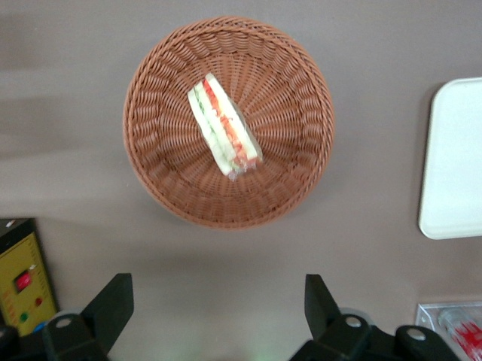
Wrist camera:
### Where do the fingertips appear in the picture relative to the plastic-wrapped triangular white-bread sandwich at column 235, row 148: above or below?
The fingertips appear below the plastic-wrapped triangular white-bread sandwich at column 235, row 148 in the picture.

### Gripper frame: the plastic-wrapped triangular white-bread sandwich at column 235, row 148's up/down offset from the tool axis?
Roughly 6.3 centimetres up.

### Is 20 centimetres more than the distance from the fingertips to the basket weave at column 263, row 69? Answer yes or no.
no

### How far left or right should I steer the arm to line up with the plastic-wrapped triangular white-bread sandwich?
For the plastic-wrapped triangular white-bread sandwich: 0.4 centimetres to the right.

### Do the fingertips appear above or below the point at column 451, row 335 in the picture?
In the picture, the fingertips are above the point at column 451, row 335.

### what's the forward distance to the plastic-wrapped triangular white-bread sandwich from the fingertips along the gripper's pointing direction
19.6 centimetres from the fingertips.

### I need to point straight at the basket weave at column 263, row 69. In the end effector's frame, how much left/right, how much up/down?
To center the basket weave at column 263, row 69 on the tool axis, the gripper moves 4.4 centimetres to the right and 17.3 centimetres up.

